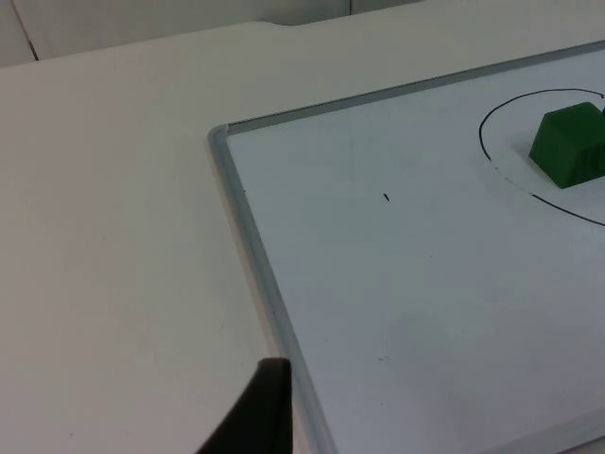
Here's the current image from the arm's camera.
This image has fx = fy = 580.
(1) Depth of the spot at (170,433) from the viewer?
Solution: 38.4 cm
(2) Depth of the spot at (101,386) from the viewer?
Solution: 40.8 cm
(3) Depth of the spot at (384,51) from the viewer?
Solution: 68.1 cm
